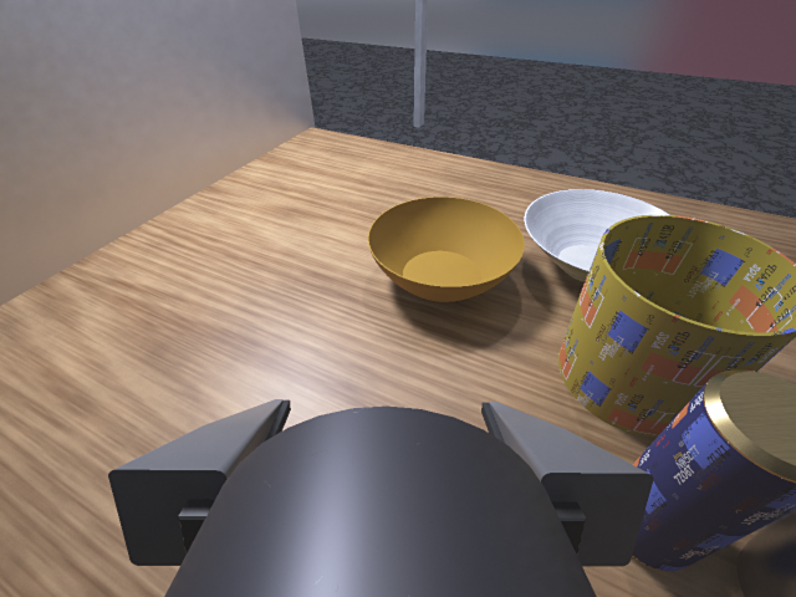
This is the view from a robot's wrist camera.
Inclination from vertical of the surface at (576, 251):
89 deg
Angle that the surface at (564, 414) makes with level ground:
0 deg
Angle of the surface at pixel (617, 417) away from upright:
2 deg
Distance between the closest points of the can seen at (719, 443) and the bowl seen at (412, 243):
16.9 cm
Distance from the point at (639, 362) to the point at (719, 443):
9.6 cm
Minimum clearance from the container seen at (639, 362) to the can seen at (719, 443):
3.5 cm
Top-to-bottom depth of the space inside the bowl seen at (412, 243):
5.1 cm
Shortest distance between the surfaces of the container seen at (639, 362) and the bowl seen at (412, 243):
6.3 cm
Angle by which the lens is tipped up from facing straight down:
47 deg
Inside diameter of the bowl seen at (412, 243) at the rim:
15.5 cm
